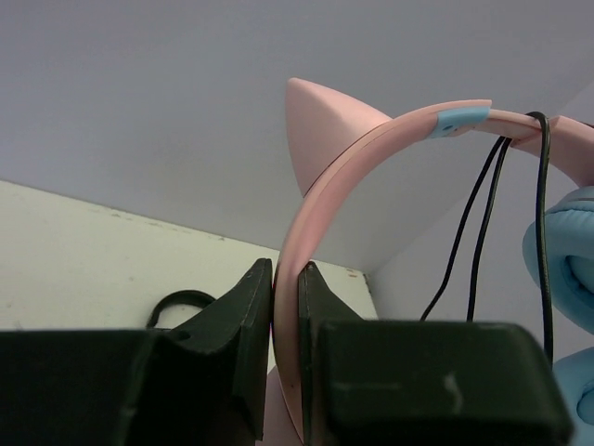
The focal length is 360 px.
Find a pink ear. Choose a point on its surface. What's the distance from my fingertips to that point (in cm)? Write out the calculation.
Where the fingertips would meet: pixel (285, 267), depth ≈ 14.9 cm
Pink ear: pixel (327, 120), depth ≈ 14.3 cm
Ahead = object depth - fingertip depth = 14.3 - 14.9 = -0.6 cm
Right of the fingertips ≈ 1.7 cm
Down from the fingertips ≈ -5.9 cm
Distance = √(ahead² + right² + down²) = √((-0.6)² + 1.7² + (-5.9)²) = 6.2 cm
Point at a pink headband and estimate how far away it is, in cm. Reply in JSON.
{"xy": [341, 137], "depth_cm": 14.1}
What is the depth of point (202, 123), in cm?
64.4
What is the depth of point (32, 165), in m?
0.641
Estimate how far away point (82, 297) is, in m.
0.589
